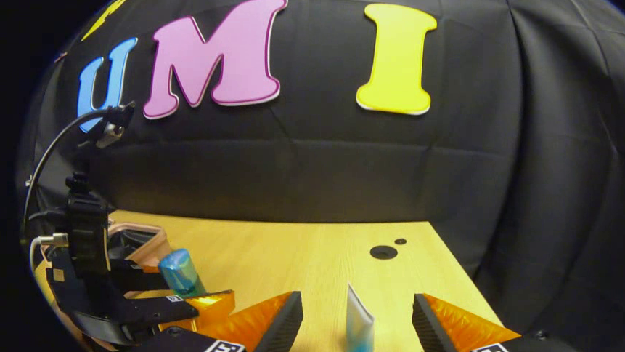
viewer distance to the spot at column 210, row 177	0.544 m
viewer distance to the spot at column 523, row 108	0.406 m
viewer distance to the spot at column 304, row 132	0.479 m
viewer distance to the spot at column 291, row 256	0.441 m
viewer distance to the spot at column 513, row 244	0.426 m
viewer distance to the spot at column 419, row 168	0.489 m
